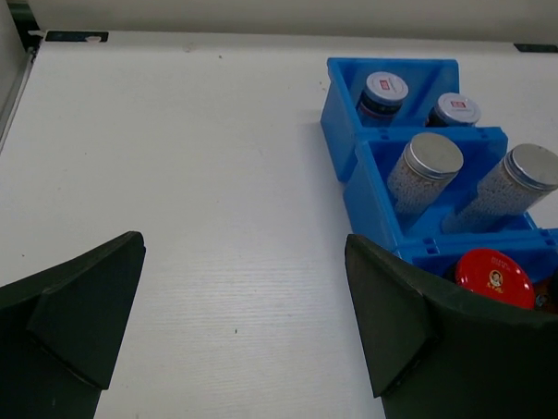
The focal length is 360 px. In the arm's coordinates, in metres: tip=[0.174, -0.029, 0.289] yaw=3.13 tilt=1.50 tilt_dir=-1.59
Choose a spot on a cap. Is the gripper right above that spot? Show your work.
Cap: at (485, 271)
Where the gripper would land: (219, 371)
Gap right in the image ~ 0.226 m
Gap up in the image ~ 0.062 m
Image right, in the arm's axes = (cos(yaw), sin(yaw)) = (cos(3.13), sin(3.13)) = (-1.000, 0.012)
Image up, in the arm's axes = (-sin(yaw), cos(yaw)) = (-0.012, -1.000)
Move = gap right * image right + gap up * image up = 0.226 * (-1.000, 0.012) + 0.062 * (-0.012, -1.000) = (-0.227, -0.059) m
New position = tip + move = (0.174, -0.029) + (-0.227, -0.059) = (-0.053, -0.088) m
Length of the move = sqrt((-0.227)**2 + (-0.059)**2) = 0.235 m
Lined up (within 0.02 m)? 0.235 >= 0.02, so no
